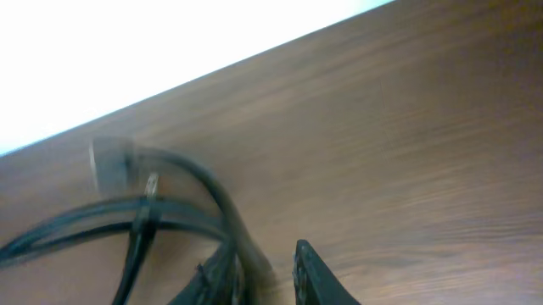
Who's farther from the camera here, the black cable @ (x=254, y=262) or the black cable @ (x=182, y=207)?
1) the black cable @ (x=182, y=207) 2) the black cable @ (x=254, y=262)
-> 1
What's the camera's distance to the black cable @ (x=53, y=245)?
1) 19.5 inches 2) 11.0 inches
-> 1
